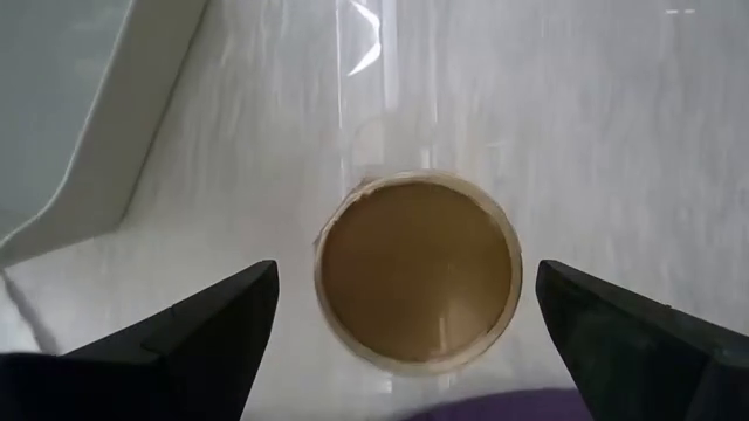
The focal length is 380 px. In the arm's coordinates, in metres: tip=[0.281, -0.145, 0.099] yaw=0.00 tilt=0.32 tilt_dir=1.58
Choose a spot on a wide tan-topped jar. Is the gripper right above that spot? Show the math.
Wide tan-topped jar: pixel (417, 271)
Going straight down, the gripper lands at: (412, 279)
Error right in the picture: about 0.002 m
Error up in the picture: about 0.003 m
Picture right, in the arm's axes = (cos(yaw), sin(yaw)) = (cos(0.00), sin(0.00)) = (1.000, 0.000)
Picture up, in the arm's axes = (-sin(yaw), cos(yaw)) = (0.000, 1.000)
Move = error right * picture right + error up * picture up = 0.002 * (1.000, 0.000) + 0.003 * (0.000, 1.000) = (0.002, 0.003) m
New position = tip + move = (0.281, -0.145) + (0.002, 0.003) = (0.283, -0.142) m
Length of the move = sqrt(0.002^2 + 0.003^2) = 0.004 m
Lined up (within 0.02 m)? 0.004 < 0.02, so yes
